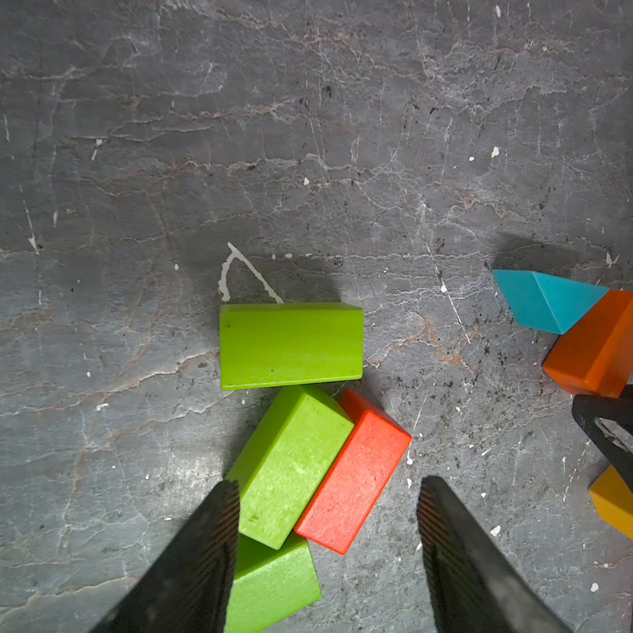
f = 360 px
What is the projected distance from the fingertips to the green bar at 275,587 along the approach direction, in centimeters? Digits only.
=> 2.4
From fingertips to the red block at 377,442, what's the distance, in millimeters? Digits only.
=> 70
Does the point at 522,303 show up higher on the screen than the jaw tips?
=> yes
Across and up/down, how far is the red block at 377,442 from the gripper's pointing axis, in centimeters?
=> 2.2 to the right, 3.7 down
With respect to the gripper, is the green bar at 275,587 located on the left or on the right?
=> left
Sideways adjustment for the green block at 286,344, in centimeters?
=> 1.8 to the left
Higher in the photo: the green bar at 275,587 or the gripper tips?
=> the gripper tips
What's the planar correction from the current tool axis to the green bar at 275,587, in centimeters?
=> 2.3 to the left, 8.4 down
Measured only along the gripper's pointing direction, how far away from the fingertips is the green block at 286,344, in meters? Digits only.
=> 0.060
